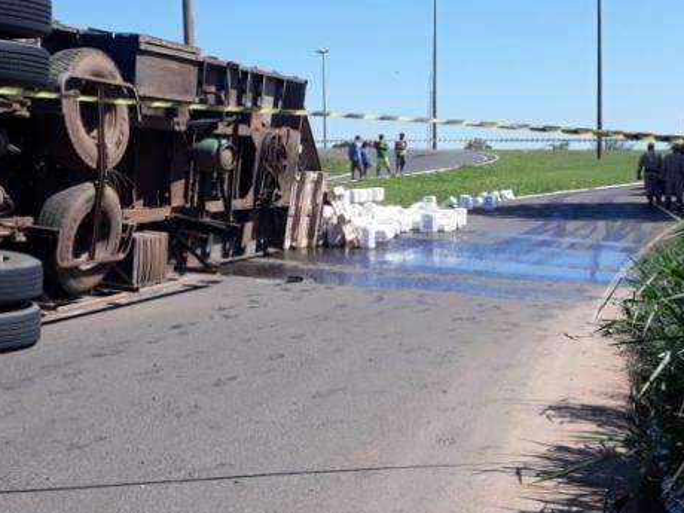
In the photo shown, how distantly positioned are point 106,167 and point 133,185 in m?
1.63

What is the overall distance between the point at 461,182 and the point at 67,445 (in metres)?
33.2

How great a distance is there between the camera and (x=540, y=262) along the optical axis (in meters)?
16.0

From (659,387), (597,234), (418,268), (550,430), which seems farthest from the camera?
(597,234)

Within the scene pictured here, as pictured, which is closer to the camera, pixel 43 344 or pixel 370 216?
pixel 43 344

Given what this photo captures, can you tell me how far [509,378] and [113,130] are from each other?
5021 mm

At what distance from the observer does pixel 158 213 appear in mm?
12408

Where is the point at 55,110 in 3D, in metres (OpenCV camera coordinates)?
(-2.72, -1.38, 9.90)

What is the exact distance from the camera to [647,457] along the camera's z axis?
16.3ft

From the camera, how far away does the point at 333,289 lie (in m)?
12.4

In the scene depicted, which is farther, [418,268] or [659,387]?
[418,268]

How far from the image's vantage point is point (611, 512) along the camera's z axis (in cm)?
497

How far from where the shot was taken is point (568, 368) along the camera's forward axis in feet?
27.2

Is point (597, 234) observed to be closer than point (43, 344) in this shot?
No

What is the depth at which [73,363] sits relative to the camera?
311 inches

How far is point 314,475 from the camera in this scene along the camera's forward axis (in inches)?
212

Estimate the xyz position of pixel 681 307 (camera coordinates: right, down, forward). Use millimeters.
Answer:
(1608, 239, 4963)

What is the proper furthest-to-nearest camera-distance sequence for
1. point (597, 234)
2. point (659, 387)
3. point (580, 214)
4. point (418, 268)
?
point (580, 214)
point (597, 234)
point (418, 268)
point (659, 387)

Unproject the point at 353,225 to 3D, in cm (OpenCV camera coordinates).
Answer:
(18, -51, 1713)

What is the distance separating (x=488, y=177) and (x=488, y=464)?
37059mm

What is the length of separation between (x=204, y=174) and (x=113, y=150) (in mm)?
2999

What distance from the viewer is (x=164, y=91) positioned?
12.1 m

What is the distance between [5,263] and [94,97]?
8.05 ft
